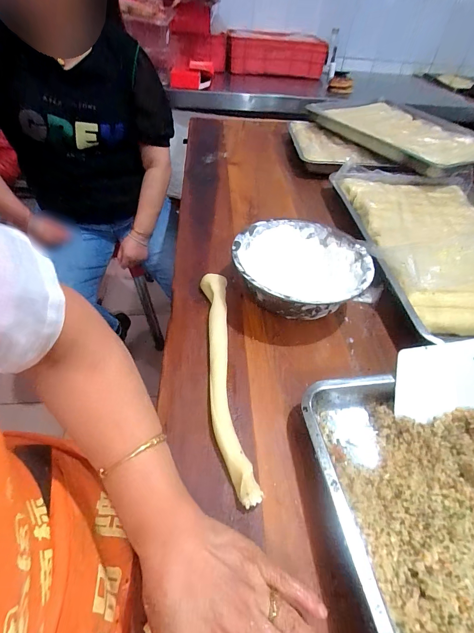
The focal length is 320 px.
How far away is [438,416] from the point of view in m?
0.401

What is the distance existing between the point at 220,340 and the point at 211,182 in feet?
1.892

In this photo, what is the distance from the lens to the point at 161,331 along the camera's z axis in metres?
1.299

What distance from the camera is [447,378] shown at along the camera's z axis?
0.408 metres

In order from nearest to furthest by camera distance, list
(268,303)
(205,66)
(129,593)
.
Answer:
1. (129,593)
2. (268,303)
3. (205,66)

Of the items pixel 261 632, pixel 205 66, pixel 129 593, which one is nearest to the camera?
pixel 261 632

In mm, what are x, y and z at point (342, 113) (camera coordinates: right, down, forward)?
(393, -753, 1179)

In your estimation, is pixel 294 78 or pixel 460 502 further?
pixel 294 78

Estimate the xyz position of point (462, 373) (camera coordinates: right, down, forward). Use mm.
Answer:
(291, 74, 409)

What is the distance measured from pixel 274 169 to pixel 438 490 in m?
0.883

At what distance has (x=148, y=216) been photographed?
88.8 cm

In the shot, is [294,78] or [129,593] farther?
[294,78]

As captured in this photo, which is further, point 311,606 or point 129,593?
point 129,593

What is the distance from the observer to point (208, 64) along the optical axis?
143.4 cm

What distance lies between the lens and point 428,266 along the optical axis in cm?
55.2

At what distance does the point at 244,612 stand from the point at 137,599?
12.5 cm

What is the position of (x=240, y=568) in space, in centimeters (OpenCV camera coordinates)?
(0.3, 20.8, 26.2)

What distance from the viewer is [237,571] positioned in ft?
0.853

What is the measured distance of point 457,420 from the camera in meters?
0.393

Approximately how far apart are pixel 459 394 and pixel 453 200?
573 mm

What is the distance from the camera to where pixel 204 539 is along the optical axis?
269 mm

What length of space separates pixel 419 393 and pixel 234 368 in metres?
0.243

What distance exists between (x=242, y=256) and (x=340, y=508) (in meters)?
0.369
